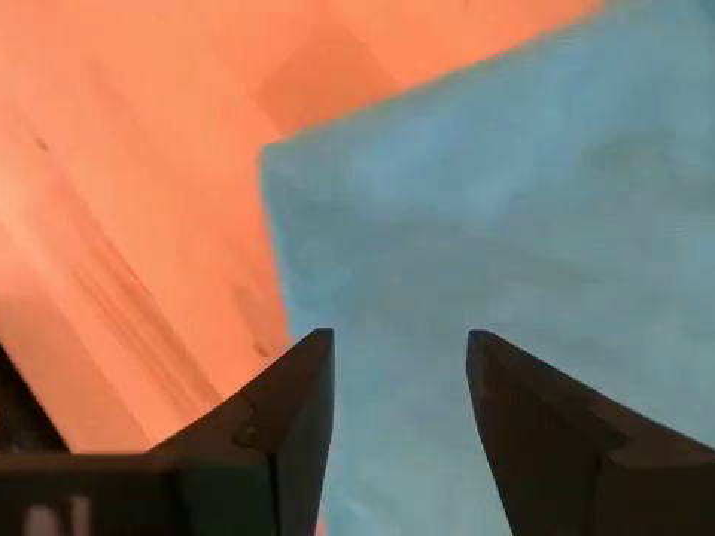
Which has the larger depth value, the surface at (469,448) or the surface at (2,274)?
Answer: surface at (2,274)
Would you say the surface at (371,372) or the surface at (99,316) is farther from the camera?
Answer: surface at (99,316)
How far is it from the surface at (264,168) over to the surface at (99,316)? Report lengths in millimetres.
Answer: 112
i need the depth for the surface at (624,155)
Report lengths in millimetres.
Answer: 162
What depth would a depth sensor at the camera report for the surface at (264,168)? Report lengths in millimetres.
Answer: 202
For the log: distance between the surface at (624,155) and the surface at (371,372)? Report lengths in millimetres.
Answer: 121
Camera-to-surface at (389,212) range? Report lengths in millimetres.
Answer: 187
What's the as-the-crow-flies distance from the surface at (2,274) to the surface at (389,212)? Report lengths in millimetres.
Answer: 207
